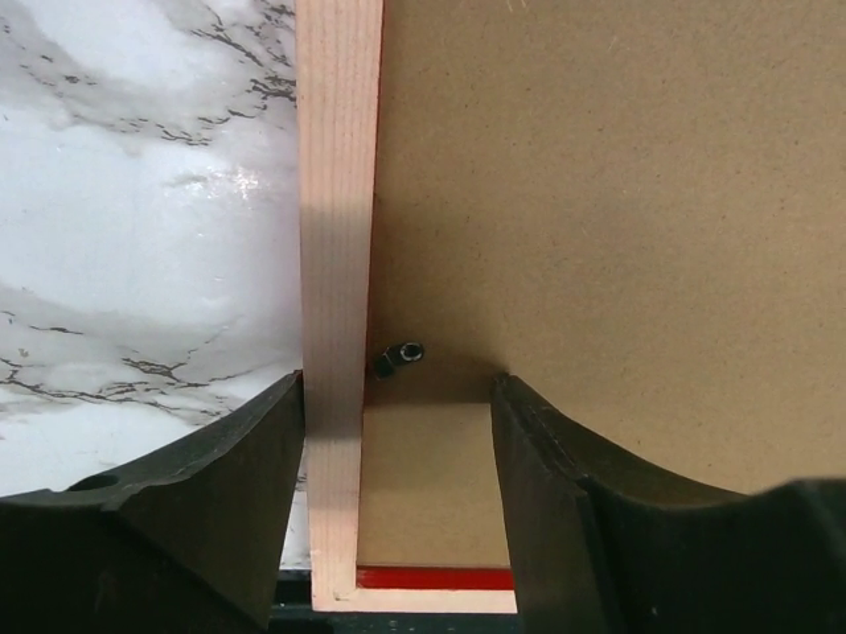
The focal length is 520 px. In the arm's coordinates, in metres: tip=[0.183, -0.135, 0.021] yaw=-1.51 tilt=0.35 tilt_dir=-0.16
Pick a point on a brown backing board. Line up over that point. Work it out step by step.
Brown backing board: pixel (610, 217)
Where the gripper would land: (403, 381)
Gap right in the image ~ 0.053 m
Gap up in the image ~ 0.048 m
Image right, in the arm's axes = (cos(yaw), sin(yaw)) = (cos(-1.51), sin(-1.51)) = (0.061, -0.998)
Image up, in the arm's axes = (-sin(yaw), cos(yaw)) = (0.998, 0.061)
Move = gap right * image right + gap up * image up = 0.053 * (0.061, -0.998) + 0.048 * (0.998, 0.061) = (0.051, -0.050) m
Goal = tip + move = (0.183, -0.135) + (0.051, -0.050) = (0.234, -0.185) m
Distance to move = sqrt(0.051**2 + (-0.050)**2) = 0.071 m
Lined up before the move (within 0.02 m)? 0.071 >= 0.02, so no
